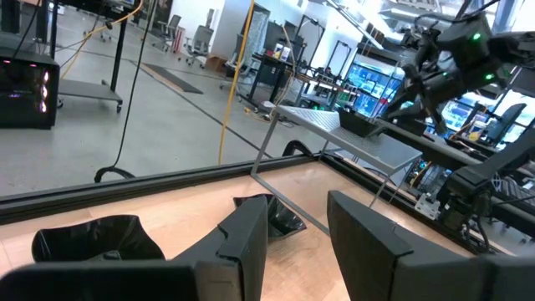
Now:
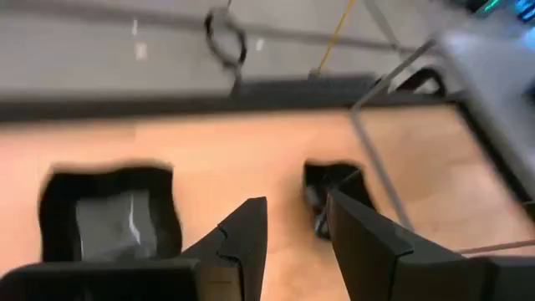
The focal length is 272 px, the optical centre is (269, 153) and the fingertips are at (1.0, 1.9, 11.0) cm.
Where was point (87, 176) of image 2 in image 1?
[64, 228]
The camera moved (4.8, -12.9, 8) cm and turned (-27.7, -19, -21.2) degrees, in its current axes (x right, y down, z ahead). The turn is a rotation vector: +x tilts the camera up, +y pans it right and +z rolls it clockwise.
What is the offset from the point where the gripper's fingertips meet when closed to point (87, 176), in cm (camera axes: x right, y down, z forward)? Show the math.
In image 1: (64, 228)
Lens distortion: small
Without the rotation = (64, 228) rotated by (27.7, 19, 21.2) degrees = (187, 40)
Parallax in y = 40 - 176 = -136 px
Pixels from centre = 40 - 153 = -113 px
Depth = (focal length · move down - pixels from centre · move ahead) / parallax = (272 · (-12.9) - (-113) · 8) / (-136) = (-3508.8 - (-904)) / (-136) = -2604.8 / (-136) = 19.2 cm
Right of the camera ≈ -13.1 cm
Down from the camera ≈ 1.6 cm
Offset = (right, down, depth) - fingertips = (-13.1, 1.6, 19.2) - (1.0, 1.9, 11.0) = (-14.1, -0.3, 8.2) cm
Between the fingers? no
